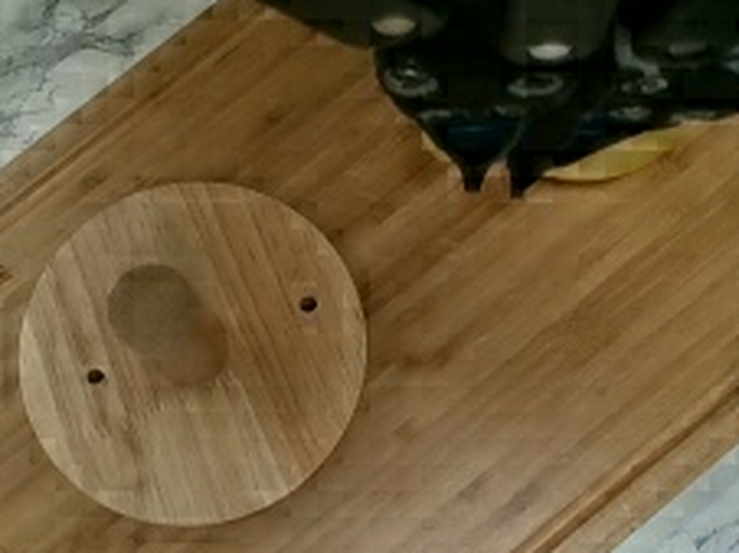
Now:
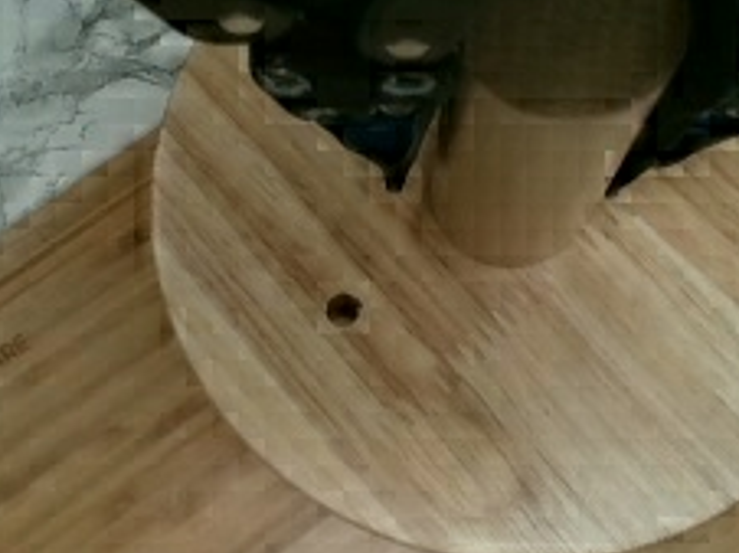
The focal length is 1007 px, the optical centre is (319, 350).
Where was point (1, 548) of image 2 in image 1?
out of view
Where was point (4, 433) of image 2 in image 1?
out of view
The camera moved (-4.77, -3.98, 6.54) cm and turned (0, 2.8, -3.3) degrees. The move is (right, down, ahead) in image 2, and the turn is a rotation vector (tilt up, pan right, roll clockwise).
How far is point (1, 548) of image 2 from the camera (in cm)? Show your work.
Same point in image 1: out of view, so can't triangulate
Depth by eye: about 35.9 cm
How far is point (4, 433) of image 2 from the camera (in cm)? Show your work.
Same point in image 1: out of view, so can't triangulate
Depth by eye: about 36.7 cm
